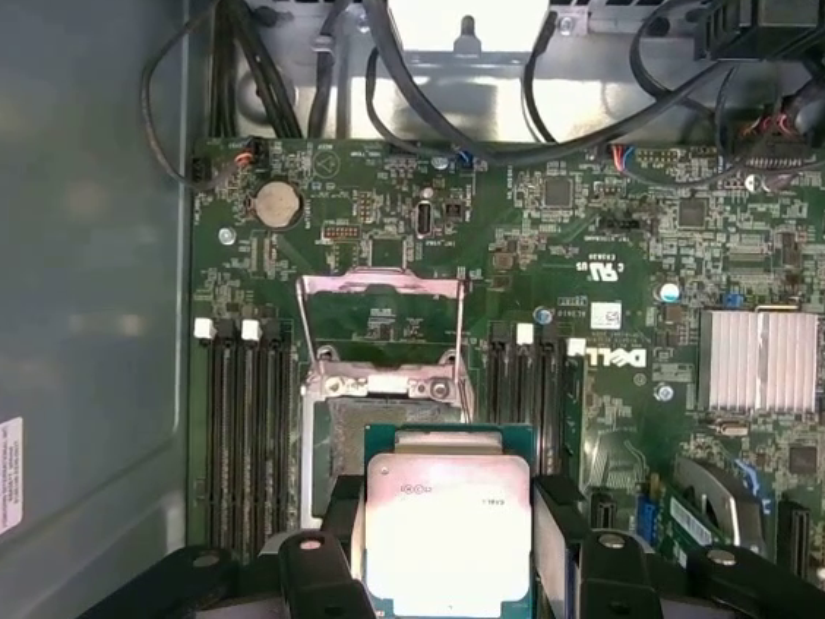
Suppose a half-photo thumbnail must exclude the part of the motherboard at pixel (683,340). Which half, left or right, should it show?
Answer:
left
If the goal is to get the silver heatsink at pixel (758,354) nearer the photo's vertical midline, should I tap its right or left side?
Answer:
right
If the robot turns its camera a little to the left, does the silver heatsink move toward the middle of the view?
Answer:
no
